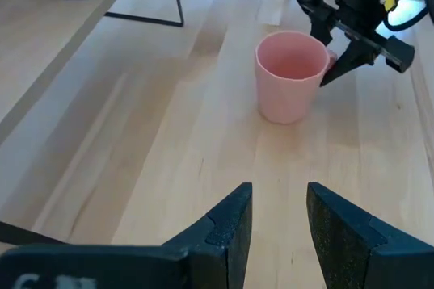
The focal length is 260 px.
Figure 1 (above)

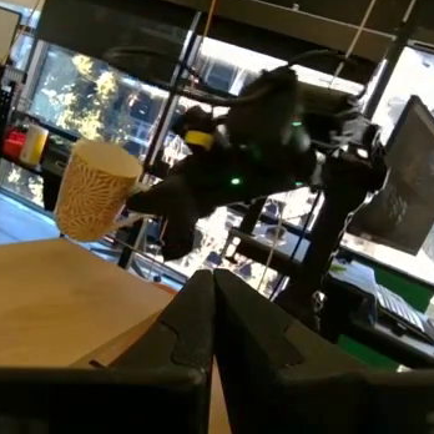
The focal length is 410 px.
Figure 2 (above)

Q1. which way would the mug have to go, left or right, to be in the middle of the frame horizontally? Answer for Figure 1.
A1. Left.

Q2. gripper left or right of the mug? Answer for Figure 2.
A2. Right.

